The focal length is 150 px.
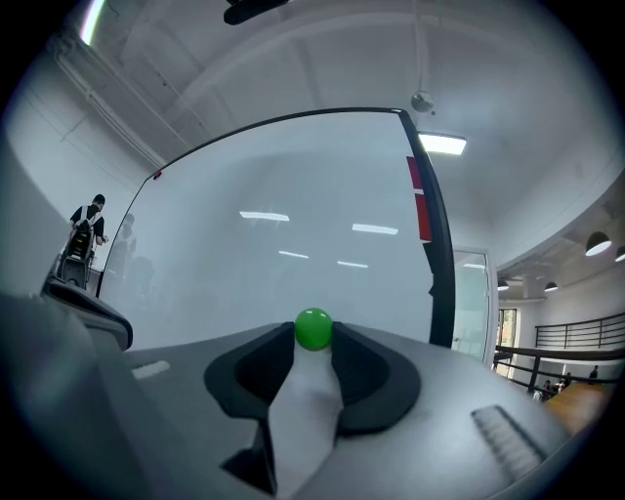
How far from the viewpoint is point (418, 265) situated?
105mm

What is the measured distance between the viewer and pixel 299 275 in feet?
0.407

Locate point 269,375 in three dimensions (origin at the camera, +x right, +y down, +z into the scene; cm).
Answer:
(-2.5, 7.1, 6.6)

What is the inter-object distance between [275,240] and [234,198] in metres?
0.102

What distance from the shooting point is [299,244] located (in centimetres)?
13.5

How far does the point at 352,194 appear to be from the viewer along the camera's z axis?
14.4cm

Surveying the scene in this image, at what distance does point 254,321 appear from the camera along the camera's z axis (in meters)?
0.116

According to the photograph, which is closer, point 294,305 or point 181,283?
point 294,305

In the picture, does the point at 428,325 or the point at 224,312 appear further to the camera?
the point at 224,312

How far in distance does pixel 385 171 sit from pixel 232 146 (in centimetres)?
31.1

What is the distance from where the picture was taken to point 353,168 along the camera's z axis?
0.158 metres

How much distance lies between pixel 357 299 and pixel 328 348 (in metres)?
0.043

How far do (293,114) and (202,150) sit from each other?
28.0cm

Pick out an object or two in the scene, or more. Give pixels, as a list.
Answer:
- person [90, 219]

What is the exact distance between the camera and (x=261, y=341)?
0.232 ft

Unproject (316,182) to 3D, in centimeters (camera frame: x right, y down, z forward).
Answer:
(0.4, -7.7, 16.1)

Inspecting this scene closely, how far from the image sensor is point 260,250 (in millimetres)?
142

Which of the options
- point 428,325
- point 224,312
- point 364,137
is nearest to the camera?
point 428,325
